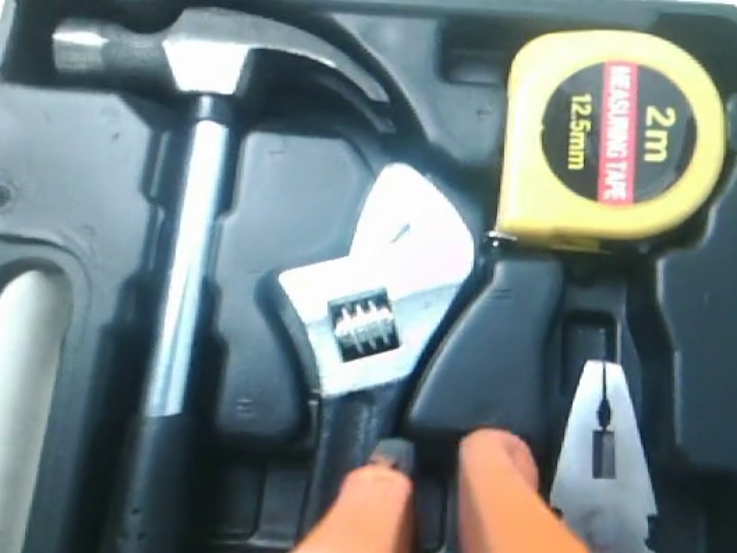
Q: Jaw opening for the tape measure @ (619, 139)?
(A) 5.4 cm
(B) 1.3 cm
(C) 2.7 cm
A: (A)
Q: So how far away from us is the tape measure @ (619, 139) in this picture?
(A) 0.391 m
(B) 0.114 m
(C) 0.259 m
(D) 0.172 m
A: (D)
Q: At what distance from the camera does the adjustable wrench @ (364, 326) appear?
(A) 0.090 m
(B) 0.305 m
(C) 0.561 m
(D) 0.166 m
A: (D)
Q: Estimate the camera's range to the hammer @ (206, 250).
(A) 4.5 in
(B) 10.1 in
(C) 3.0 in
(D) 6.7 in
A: (D)
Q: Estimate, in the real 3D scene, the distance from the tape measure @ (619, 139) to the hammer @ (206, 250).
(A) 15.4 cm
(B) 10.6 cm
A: (B)
